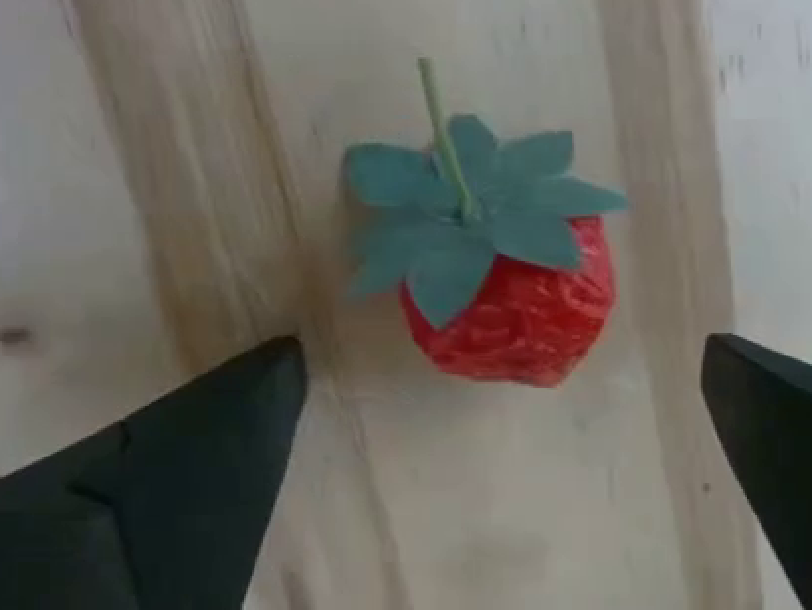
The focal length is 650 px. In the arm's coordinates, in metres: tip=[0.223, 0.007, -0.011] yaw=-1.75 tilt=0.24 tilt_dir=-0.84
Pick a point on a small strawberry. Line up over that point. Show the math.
Small strawberry: pixel (502, 284)
Spot straight below the gripper: (520, 362)
Gap right in the image ≈ -0.006 m
Gap up in the image ≈ 0.016 m
Image right, in the arm's axes = (cos(yaw), sin(yaw)) = (cos(-1.75), sin(-1.75)) = (-0.178, -0.984)
Image up, in the arm's axes = (-sin(yaw), cos(yaw)) = (0.984, -0.178)
Move = gap right × image right + gap up × image up = -0.006 × (-0.178, -0.984) + 0.016 × (0.984, -0.178) = (0.017, 0.003) m
Target = tip + move = (0.223, 0.007) + (0.017, 0.003) = (0.240, 0.010) m
Length of the move = √(0.017² + 0.003²) = 0.017 m
Lined up before moving (within 0.02 m)? 0.017 < 0.02, so yes
